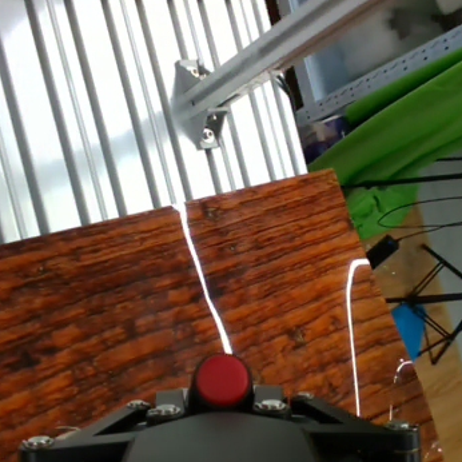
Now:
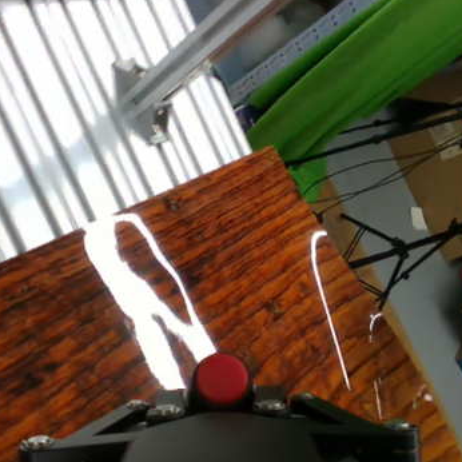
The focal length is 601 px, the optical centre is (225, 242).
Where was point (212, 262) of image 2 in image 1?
[240, 277]
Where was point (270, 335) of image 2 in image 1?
[286, 363]
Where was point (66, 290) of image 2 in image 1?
[81, 278]
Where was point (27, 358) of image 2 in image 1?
[28, 337]
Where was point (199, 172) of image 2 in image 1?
[246, 184]
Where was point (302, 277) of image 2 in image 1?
[335, 310]
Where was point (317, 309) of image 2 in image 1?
[344, 346]
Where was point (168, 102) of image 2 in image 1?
[224, 108]
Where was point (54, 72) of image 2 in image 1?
[116, 62]
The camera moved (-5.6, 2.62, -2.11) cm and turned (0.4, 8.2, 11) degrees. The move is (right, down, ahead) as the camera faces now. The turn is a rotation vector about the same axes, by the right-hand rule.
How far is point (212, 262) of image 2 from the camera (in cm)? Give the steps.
Same point in image 1: (240, 277)
Lens distortion: small
Corrected for the turn = (240, 277) rotated by (-0.4, -8.2, -11) degrees = (161, 286)
Parallax in x = 161 - 212 = -51 px
Pixels from centre = 161 - 225 = -64 px
Depth = (focal length * move right - pixels from centre * move ahead) / parallax = (601 * (-5.6) - (-64) * (-2.11)) / (-51) = (-3365.6 - 135.04) / (-51) = -3500.64 / (-51) = 68.6 cm
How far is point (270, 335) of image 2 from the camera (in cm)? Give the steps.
Same point in image 1: (286, 363)
Lens distortion: small
Corrected for the turn = (286, 363) rotated by (-0.4, -8.2, -11) degrees = (223, 361)
Parallax in x = 223 - 270 = -47 px
Pixels from centre = 223 - 225 = -2 px
Depth = (focal length * move right - pixels from centre * move ahead) / parallax = (601 * (-5.6) - (-2) * (-2.11)) / (-47) = (-3365.6 - 4.22) / (-47) = -3369.82 / (-47) = 71.7 cm
